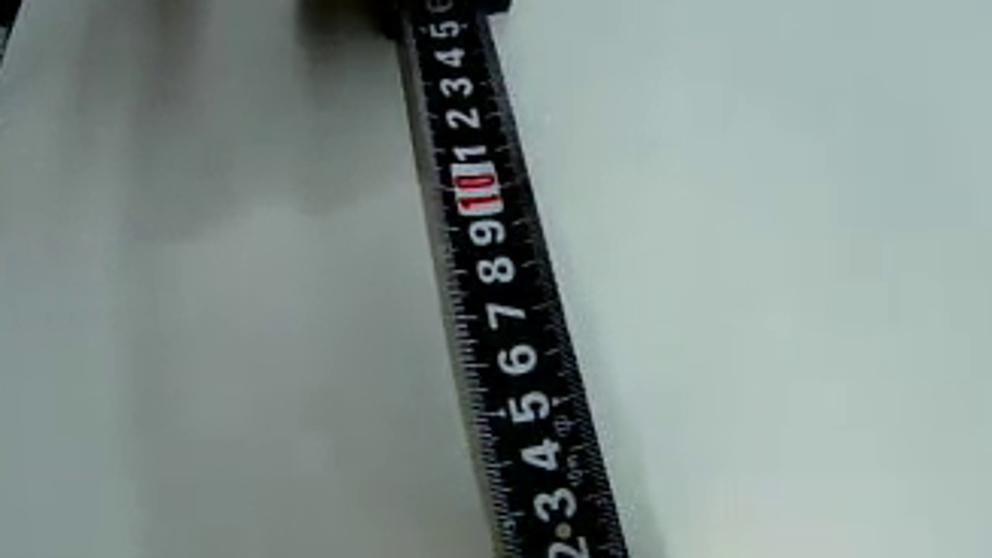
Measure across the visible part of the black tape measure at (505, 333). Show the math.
Actual span ~ 2.1 cm
Endpoints: (454, 347), (562, 318)
Span in pixels = sqrt((562 - 454)**2 + (347 - 318)**2) = 112 px
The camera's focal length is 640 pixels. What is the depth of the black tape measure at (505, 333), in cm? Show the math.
Depth = focal length * actual span / span in pixels = 640 * 2.1 / 112 = 12.0 cm
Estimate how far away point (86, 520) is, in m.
0.130
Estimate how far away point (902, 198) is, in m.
0.152
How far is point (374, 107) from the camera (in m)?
0.162
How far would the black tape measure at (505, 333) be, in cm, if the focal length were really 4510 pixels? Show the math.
Depth = focal length * actual span / span in pixels = 4510 * 2.1 / 112 = 84.6 cm
